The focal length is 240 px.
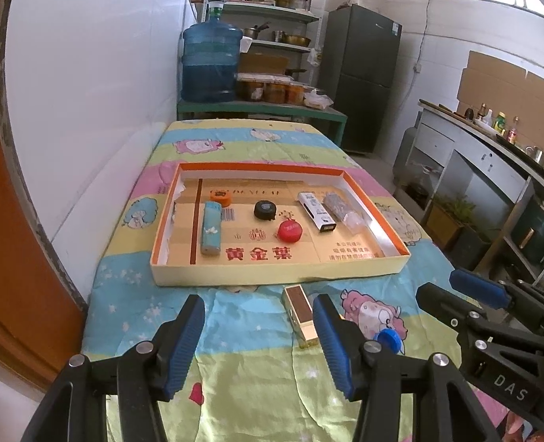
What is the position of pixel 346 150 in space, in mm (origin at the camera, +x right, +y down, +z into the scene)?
(728, -694, 2235)

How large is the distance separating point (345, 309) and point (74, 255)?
284 mm

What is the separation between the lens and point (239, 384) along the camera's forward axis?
0.159m

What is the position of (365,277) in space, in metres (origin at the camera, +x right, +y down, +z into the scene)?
(0.113, 0.067, 0.271)

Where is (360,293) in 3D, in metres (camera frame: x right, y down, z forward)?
(0.099, 0.080, 0.251)

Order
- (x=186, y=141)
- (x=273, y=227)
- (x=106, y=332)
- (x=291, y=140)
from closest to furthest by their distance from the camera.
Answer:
(x=106, y=332) < (x=273, y=227) < (x=186, y=141) < (x=291, y=140)

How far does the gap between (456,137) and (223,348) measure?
147.4 centimetres

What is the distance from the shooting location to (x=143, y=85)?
396 mm

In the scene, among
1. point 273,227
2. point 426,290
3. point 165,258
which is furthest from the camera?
point 273,227

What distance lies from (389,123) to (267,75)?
167.6 centimetres

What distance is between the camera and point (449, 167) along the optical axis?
1.119 meters

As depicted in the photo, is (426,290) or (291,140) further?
(291,140)

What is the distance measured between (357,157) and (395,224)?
2059 millimetres

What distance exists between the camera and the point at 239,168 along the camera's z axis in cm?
40.1

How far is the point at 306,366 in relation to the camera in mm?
181

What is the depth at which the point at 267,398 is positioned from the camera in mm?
153

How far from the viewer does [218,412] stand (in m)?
0.137

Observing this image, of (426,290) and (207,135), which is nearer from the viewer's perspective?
(426,290)

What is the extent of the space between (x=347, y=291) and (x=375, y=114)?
2.309m

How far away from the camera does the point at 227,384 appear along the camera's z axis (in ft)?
0.518

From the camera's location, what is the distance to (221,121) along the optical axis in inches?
28.81

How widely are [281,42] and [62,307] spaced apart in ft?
7.779

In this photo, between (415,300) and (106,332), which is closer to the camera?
(106,332)
